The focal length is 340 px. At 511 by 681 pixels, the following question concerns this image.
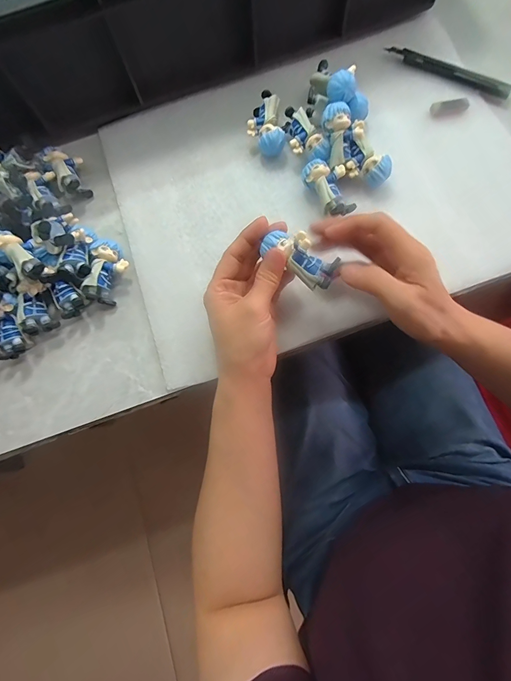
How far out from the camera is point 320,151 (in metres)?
0.340

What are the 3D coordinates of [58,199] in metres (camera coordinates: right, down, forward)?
(-0.209, -0.150, 0.366)

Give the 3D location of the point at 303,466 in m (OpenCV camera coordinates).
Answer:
(0.061, 0.159, 0.434)

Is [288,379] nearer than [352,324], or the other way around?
[352,324]

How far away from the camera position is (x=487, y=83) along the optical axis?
14.42 inches

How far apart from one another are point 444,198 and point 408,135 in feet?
0.267

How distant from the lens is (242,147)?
37.2 cm

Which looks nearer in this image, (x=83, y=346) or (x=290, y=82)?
(x=83, y=346)

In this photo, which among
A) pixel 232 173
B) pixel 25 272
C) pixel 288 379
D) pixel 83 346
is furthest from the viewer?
pixel 288 379

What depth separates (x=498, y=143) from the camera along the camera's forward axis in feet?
1.159

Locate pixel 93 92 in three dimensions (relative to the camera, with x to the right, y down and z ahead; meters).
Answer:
(-0.171, -0.262, 0.364)

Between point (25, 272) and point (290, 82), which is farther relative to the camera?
point (290, 82)

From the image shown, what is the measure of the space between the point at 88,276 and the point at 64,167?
0.128m

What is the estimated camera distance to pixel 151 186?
36.7 centimetres

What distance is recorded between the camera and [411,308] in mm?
249

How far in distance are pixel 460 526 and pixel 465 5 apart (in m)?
0.585

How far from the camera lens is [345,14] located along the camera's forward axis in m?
0.370

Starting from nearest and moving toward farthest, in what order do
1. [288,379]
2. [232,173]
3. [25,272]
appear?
[25,272] → [232,173] → [288,379]

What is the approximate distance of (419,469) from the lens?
436 mm

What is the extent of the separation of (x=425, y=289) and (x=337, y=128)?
18.8 centimetres

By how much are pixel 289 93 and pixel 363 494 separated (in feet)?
1.557

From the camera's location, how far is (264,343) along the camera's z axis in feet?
0.875

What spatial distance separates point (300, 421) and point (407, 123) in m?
0.363
